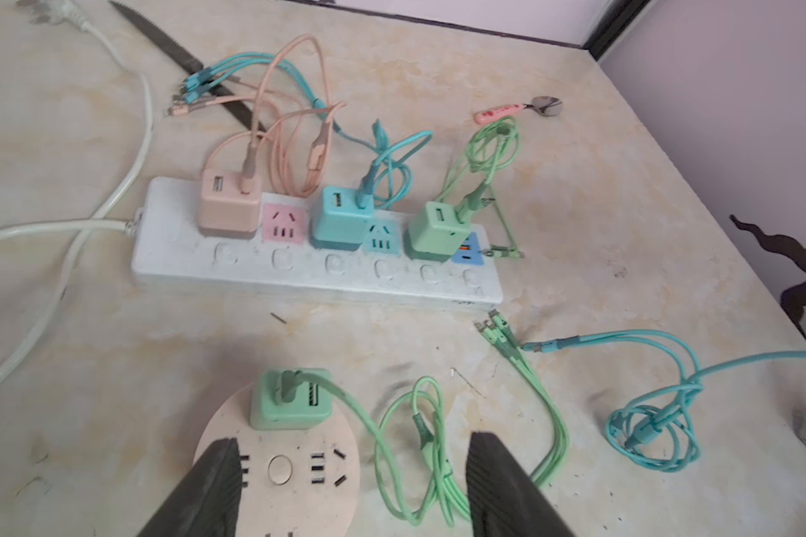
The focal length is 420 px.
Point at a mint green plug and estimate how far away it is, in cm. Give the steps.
Position in the image: (291, 405)
Edge pixels: (252, 400), (331, 399)
Size in the image = √((331 - 252)² + (400 - 399)²) = 79 px
Physical size ≈ 4.3 cm
Distance = focal length · physical size / size in the image = 420 · 4.3 / 79 = 22.9 cm
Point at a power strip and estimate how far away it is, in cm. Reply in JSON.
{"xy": [270, 263], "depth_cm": 31.6}
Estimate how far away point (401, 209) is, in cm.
43.0
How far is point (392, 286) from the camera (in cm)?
34.1
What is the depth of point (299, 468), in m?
0.253
